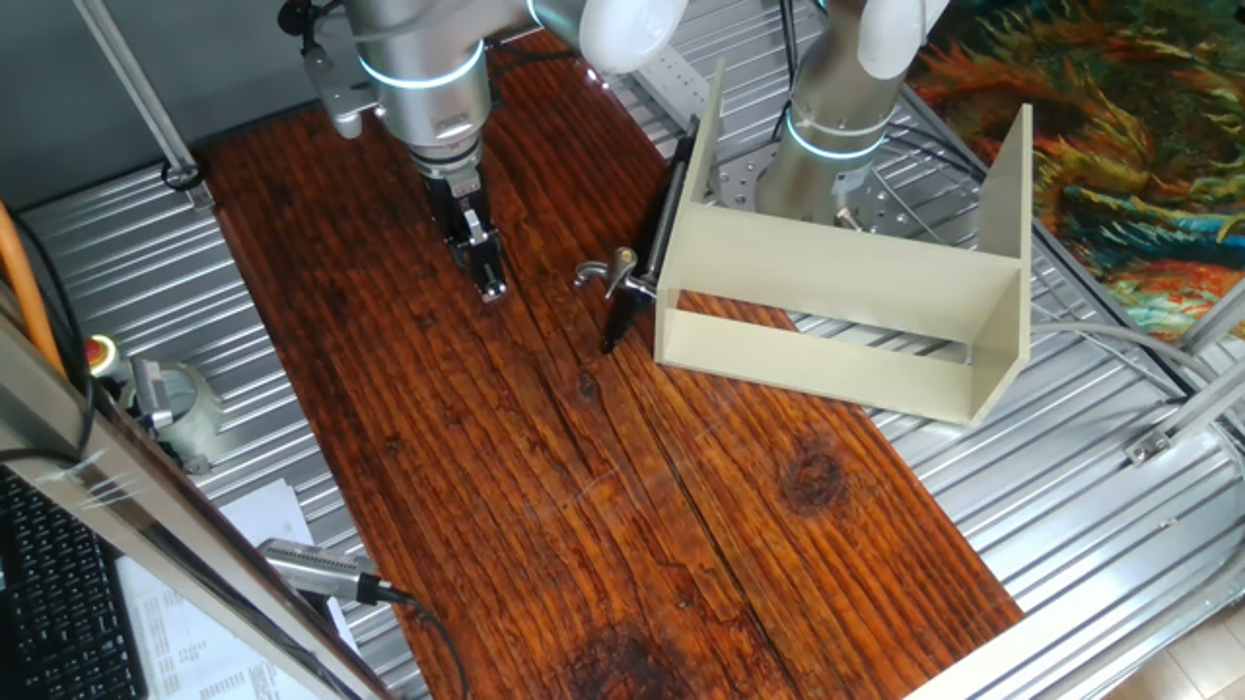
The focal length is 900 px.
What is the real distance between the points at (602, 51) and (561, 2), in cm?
4.5
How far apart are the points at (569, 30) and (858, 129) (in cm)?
52.0
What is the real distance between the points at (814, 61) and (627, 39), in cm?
44.6
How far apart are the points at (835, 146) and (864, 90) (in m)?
0.094
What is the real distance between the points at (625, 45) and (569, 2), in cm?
5.0
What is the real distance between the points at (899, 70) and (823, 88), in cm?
8.5
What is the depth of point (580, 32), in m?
0.652
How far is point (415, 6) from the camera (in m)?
0.644
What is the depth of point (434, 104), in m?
0.727
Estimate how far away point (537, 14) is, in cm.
68.4
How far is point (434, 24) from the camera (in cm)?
66.3
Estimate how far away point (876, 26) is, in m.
0.918
